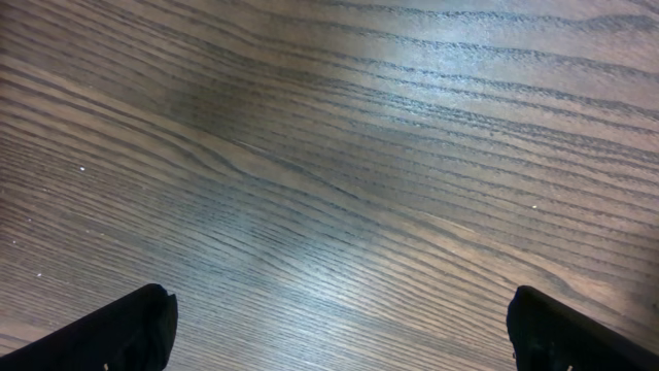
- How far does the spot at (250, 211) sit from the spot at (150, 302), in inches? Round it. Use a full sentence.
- A straight line from the spot at (150, 302) to the spot at (250, 211) would be 4 in long.
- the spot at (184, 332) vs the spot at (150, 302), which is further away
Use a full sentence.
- Between the spot at (184, 332) and the spot at (150, 302), the one lying at greater depth is the spot at (184, 332).
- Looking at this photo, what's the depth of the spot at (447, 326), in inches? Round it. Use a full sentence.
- The estimated depth of the spot at (447, 326) from the camera is 8 in.
